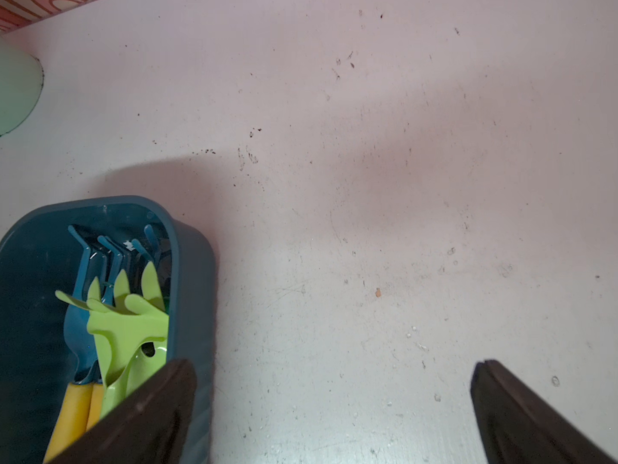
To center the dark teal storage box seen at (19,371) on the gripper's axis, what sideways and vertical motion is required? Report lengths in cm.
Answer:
26.2 centimetres left, then 12.4 centimetres down.
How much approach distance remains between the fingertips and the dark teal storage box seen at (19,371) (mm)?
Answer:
90 millimetres.
